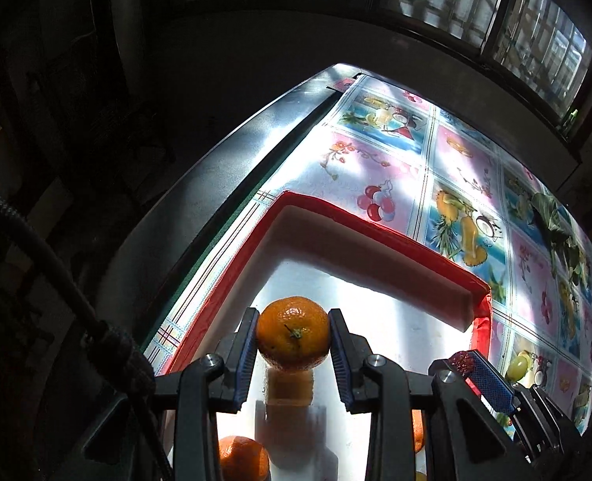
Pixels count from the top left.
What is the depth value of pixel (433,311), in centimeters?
Roughly 17.0 centimeters.
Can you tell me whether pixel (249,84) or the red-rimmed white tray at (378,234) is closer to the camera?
The red-rimmed white tray at (378,234) is closest.
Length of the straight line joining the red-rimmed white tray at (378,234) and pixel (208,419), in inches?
About 6.5 inches, straight-line.
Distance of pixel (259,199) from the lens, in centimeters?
Its depth is about 21.9 centimeters.
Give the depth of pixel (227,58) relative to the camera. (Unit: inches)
I'd say 39.6 inches.
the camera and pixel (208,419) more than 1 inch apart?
Yep.
